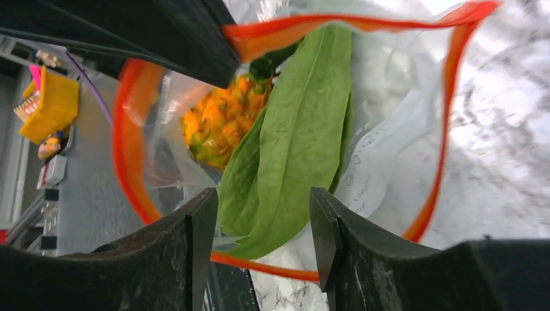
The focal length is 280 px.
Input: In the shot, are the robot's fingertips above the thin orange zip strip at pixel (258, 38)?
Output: No
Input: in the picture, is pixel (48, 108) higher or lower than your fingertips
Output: Higher
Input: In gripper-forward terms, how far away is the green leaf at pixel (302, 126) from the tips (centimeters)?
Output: Approx. 7.1 cm
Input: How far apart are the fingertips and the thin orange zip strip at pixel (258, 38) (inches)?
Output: Approx. 3.3 in
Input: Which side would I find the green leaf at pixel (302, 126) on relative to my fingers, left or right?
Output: Right
